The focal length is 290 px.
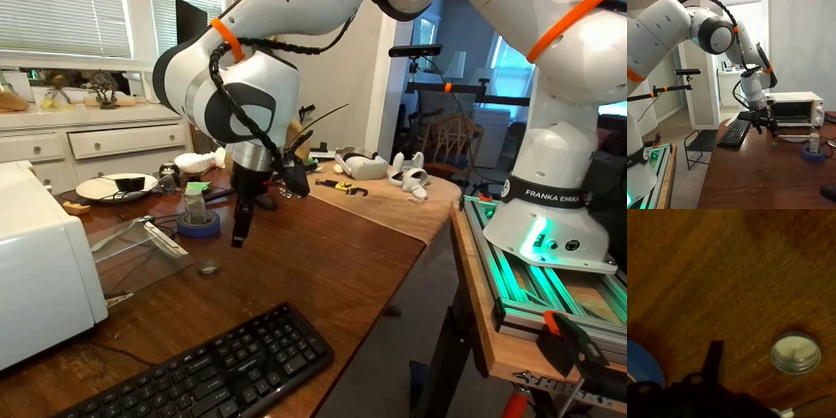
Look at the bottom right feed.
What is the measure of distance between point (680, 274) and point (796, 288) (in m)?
0.10

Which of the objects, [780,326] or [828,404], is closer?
[780,326]

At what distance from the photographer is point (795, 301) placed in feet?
0.78

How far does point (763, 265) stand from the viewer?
227 mm

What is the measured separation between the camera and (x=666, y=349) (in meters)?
0.30

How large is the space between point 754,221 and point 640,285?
116 mm

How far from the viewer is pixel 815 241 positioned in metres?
0.21

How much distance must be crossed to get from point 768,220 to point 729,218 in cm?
2.9

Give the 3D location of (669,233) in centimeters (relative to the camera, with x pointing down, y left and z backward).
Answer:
(-6.1, 4.8, -22.9)

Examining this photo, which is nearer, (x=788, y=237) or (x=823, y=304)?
(x=788, y=237)

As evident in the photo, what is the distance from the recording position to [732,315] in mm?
258

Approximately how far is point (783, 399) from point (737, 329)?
3.88 inches

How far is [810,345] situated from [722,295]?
9.1cm

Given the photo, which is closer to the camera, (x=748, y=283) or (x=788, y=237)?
(x=788, y=237)

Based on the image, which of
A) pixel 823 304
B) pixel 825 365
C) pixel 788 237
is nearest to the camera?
pixel 788 237

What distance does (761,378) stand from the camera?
29.3cm

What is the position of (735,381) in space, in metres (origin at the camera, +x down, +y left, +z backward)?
(0.071, -0.004, -0.302)

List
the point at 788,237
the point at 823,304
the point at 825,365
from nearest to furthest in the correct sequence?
1. the point at 788,237
2. the point at 823,304
3. the point at 825,365

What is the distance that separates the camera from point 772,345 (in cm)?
26.4

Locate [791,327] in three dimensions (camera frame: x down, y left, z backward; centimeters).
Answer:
(1.3, -5.3, -25.3)

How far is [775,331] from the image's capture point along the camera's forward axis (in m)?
0.26

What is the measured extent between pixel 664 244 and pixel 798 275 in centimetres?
10.8

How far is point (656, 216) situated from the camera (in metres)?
0.22
